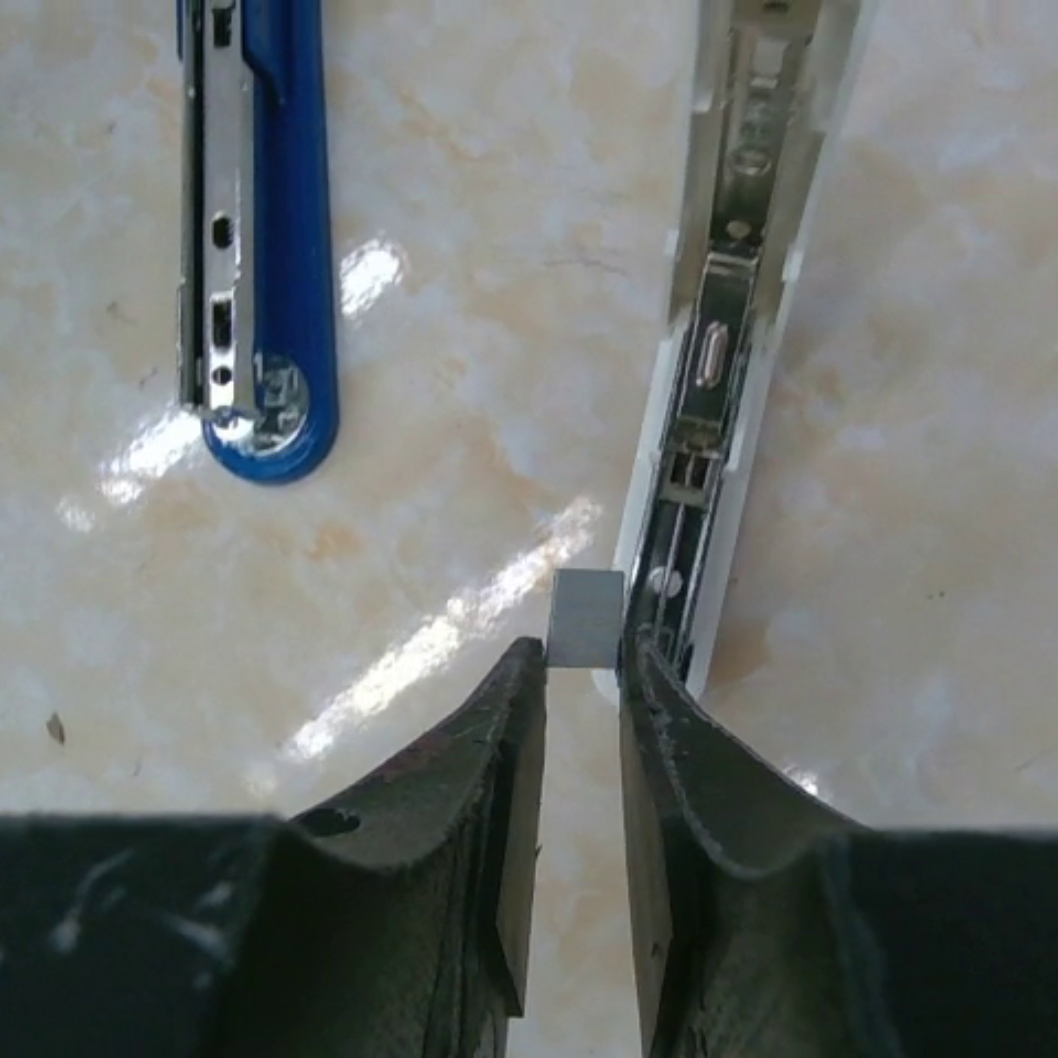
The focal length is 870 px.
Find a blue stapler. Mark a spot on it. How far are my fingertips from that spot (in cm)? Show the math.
Where the fingertips would meet: pixel (584, 653), depth ≈ 14.9 cm
Blue stapler: pixel (256, 254), depth ≈ 22.1 cm
Ahead = object depth − fingertip depth = 22.1 − 14.9 = 7.2 cm
Right of the fingertips ≈ -8.6 cm
Down from the fingertips ≈ -9.3 cm
Straight-line distance = √(ahead² + right² + down²) = √(7.2² + (-8.6)² + (-9.3)²) = 14.6 cm
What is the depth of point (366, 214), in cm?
24.2
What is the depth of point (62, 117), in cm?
25.2
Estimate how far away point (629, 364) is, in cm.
23.4
